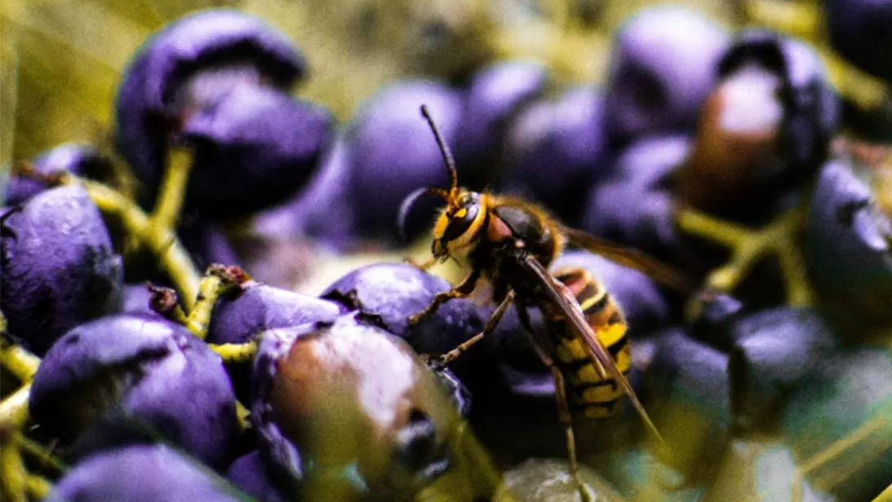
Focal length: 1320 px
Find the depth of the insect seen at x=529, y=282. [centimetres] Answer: 12 centimetres
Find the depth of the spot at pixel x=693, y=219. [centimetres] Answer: 14 centimetres
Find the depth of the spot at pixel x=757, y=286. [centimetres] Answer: 14 centimetres
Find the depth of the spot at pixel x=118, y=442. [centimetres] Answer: 10 centimetres
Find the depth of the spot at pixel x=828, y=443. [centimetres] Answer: 12 centimetres
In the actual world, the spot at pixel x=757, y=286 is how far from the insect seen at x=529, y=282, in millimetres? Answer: 32 millimetres
